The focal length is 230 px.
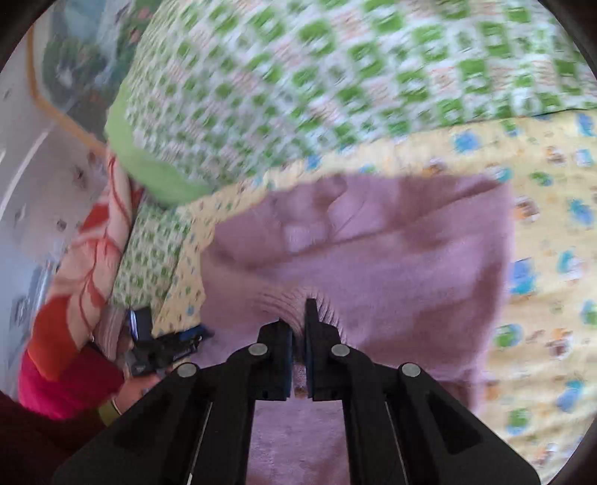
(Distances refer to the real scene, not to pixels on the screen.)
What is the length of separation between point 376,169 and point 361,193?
0.06 metres

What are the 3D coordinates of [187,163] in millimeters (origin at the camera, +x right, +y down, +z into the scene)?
(-252, -193, 467)

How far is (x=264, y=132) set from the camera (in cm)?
34.4

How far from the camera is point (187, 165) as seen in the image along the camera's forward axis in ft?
1.56

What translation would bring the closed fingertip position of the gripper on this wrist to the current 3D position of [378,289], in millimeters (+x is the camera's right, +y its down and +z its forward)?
(69, 0, 57)

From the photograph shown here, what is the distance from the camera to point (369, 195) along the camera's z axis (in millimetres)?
235

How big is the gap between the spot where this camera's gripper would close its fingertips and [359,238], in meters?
0.12

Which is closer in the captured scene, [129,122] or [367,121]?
[367,121]

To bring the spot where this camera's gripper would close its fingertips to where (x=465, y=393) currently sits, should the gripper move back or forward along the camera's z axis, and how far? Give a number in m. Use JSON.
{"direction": "back", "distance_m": 0.021}

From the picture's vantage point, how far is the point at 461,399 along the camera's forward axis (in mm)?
108

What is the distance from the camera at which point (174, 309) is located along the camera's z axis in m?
0.53

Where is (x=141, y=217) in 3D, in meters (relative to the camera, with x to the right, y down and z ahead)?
(-0.480, -0.090, 0.595)

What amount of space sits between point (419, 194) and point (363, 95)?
0.466 ft

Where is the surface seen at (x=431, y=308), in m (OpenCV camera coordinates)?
(0.108, 0.049, 0.156)

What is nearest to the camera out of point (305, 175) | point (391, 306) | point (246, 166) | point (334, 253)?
point (391, 306)

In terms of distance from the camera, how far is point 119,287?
55.7 cm

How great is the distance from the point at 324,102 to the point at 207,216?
0.40 m

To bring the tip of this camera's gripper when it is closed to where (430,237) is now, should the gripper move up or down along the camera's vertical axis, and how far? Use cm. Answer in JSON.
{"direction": "up", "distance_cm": 4.5}

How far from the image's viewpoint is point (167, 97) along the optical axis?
291 millimetres

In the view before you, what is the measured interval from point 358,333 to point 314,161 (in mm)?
266

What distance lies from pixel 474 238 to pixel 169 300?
0.67m

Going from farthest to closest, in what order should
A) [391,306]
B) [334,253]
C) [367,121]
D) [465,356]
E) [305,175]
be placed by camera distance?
[305,175], [367,121], [334,253], [391,306], [465,356]

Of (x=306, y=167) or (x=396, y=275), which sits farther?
(x=306, y=167)

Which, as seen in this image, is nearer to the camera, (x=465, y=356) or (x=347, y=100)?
(x=465, y=356)

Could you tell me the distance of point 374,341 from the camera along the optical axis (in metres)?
0.17

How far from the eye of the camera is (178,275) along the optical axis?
57.1 cm

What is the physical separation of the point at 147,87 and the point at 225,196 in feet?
1.01
